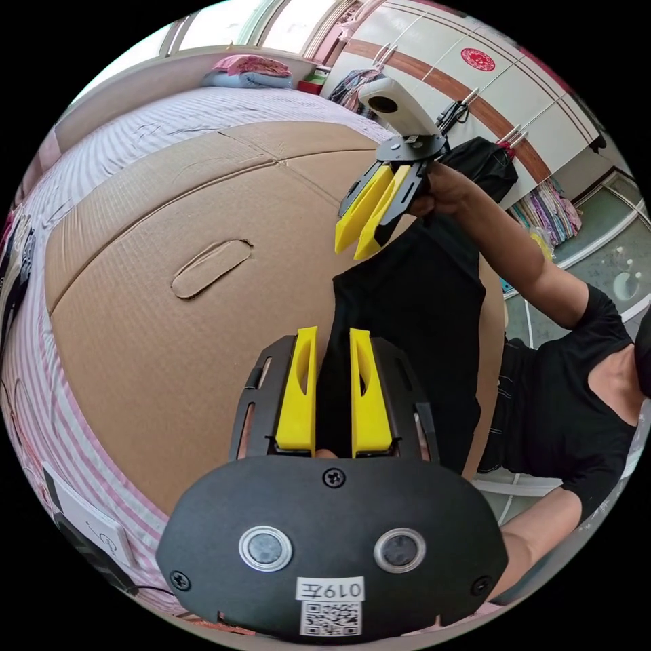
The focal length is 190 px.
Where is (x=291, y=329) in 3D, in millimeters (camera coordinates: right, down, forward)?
(-57, -4, 299)

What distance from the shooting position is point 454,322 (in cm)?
45.2

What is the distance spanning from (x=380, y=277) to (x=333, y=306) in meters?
0.134

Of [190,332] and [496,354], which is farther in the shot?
[496,354]

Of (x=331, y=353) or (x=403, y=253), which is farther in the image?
(x=403, y=253)

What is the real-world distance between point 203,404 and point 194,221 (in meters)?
0.344

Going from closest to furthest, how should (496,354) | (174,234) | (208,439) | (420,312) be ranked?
(208,439), (174,234), (420,312), (496,354)

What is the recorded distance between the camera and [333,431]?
246 millimetres

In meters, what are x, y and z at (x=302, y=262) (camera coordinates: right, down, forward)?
(-0.047, -0.133, 0.348)

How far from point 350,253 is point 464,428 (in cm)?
49.9

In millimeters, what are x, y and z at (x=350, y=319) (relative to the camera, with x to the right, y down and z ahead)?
(40, -22, 321)

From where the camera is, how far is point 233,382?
245mm

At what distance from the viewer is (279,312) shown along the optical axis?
30.1 centimetres

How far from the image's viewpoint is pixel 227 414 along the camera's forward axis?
0.749 ft

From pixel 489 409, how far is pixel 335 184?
34.39 inches

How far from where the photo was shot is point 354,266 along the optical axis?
0.376 m

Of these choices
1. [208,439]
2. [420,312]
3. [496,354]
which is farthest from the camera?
[496,354]

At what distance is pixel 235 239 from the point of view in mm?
313

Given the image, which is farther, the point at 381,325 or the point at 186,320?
the point at 381,325

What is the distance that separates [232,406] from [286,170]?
605mm

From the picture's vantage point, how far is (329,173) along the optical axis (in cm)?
49.4

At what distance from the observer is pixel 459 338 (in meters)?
0.446

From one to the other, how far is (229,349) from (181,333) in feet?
0.269
